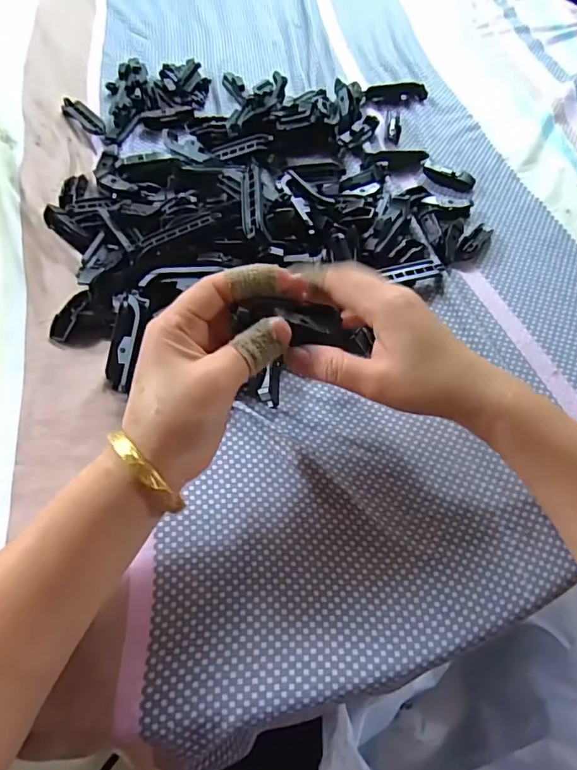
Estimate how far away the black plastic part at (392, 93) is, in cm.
56.3
